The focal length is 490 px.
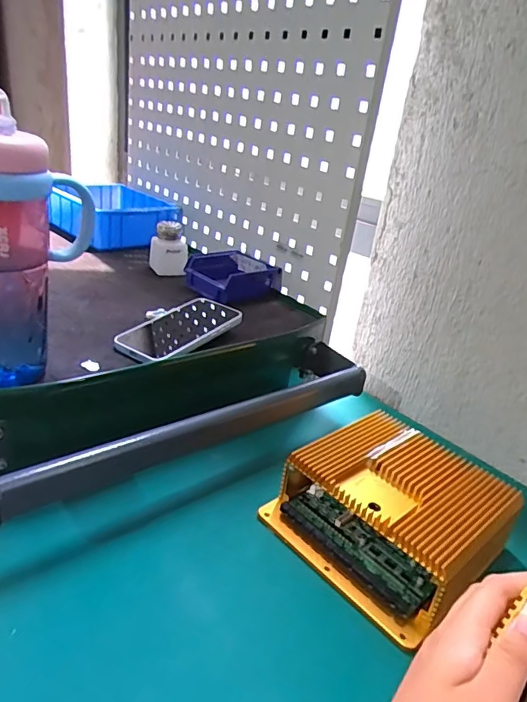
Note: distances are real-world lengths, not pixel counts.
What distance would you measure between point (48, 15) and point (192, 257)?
963 millimetres

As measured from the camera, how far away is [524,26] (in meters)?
0.510

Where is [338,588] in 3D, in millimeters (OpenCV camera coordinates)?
(67, 214, 445)

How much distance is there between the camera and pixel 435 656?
0.242 m

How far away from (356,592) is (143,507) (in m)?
0.219

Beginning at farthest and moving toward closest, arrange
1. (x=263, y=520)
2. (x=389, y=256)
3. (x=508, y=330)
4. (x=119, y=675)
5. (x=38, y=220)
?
(x=389, y=256)
(x=508, y=330)
(x=263, y=520)
(x=38, y=220)
(x=119, y=675)

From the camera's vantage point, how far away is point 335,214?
25.26 inches

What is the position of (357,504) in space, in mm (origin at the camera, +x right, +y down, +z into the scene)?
(87, 141, 454)

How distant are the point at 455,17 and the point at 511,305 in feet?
1.095

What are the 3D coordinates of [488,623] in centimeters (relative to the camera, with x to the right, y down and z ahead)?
(11.6, 14.1, 25.5)

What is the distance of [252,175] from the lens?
74.1 centimetres

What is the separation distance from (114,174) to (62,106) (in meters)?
0.222

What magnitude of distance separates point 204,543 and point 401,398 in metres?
0.382

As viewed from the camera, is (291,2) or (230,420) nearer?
(230,420)

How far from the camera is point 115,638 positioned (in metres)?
0.408

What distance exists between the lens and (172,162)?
90.4 cm

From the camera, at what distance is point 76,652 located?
0.392 meters

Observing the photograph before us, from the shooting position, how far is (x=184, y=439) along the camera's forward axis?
50.2 cm

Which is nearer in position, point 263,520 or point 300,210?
point 263,520

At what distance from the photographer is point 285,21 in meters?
0.641

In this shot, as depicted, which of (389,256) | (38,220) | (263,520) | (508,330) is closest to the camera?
(38,220)

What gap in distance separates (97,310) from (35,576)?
31.6 cm

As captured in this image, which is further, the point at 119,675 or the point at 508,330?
the point at 508,330
